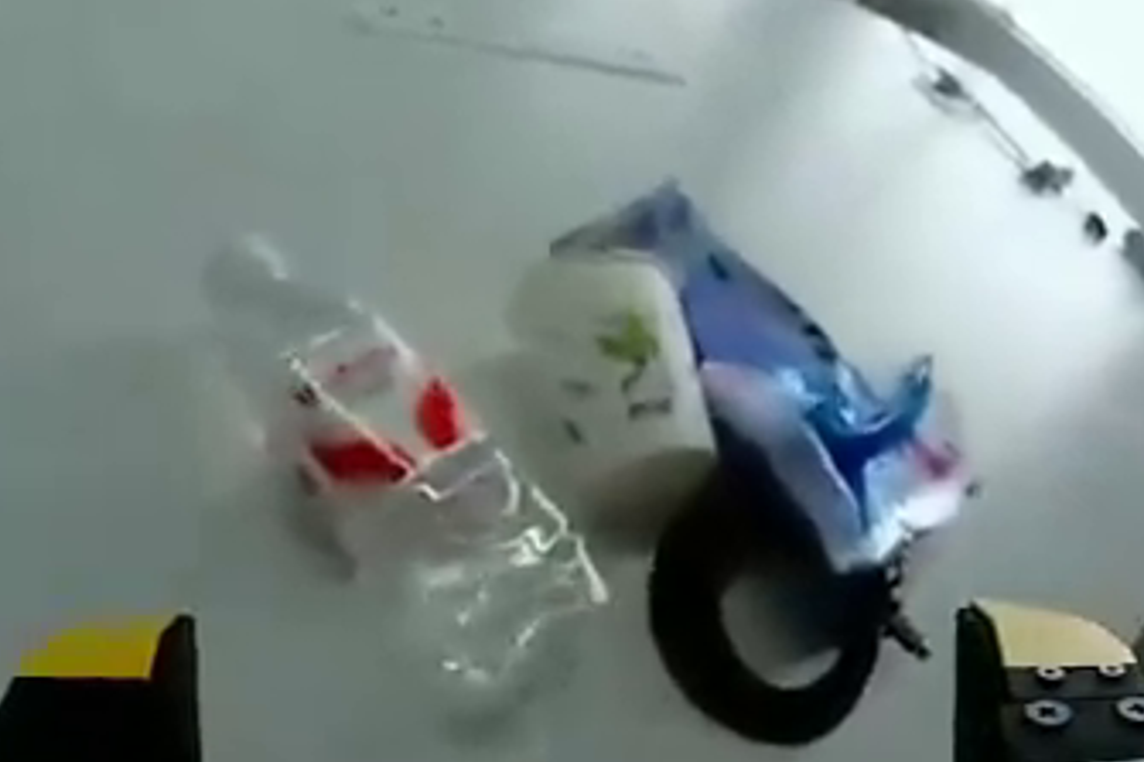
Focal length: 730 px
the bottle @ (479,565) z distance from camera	239 millimetres
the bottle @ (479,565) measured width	52 millimetres
